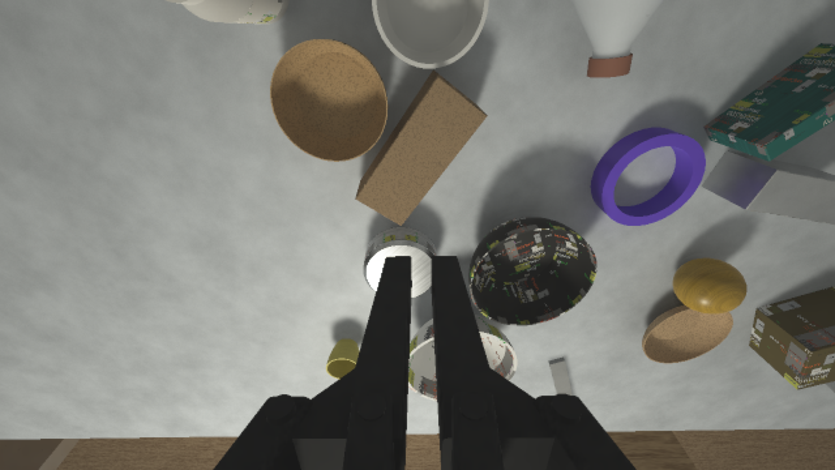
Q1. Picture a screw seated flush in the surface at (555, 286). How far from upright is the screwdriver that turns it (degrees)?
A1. about 66°

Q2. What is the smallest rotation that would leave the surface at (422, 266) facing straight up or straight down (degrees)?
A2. about 0°

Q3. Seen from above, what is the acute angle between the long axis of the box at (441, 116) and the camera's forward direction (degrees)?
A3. about 39°

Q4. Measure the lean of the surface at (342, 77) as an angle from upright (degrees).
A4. about 90°

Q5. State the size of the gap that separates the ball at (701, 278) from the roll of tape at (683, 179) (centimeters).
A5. about 9.0 cm

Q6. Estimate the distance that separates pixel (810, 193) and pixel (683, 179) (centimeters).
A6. about 10.0 cm

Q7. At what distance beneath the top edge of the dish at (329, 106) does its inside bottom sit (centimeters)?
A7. about 3.7 cm

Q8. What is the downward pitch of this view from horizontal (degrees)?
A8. about 58°

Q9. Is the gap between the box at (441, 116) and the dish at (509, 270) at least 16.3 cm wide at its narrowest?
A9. no

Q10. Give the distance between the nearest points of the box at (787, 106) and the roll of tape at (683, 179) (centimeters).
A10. about 1.9 cm

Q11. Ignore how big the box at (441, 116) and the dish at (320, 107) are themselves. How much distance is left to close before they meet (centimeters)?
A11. about 1.1 cm

